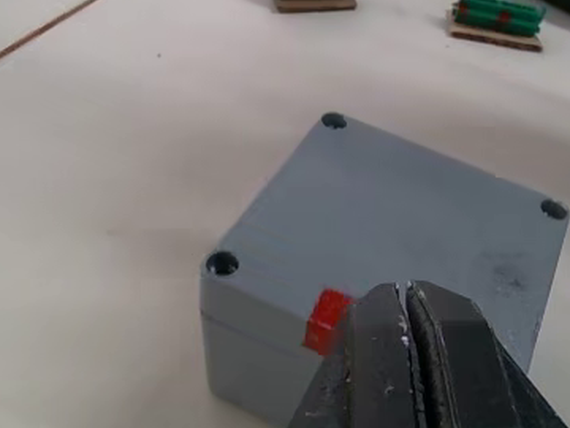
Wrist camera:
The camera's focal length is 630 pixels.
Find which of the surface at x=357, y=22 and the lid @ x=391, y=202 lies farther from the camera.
surface at x=357, y=22
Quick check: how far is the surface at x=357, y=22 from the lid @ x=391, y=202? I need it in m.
0.193
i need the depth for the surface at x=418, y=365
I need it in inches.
2.9
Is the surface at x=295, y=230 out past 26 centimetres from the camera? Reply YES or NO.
NO.
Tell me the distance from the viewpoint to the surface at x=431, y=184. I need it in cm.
16.8
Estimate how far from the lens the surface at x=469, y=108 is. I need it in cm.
28.8
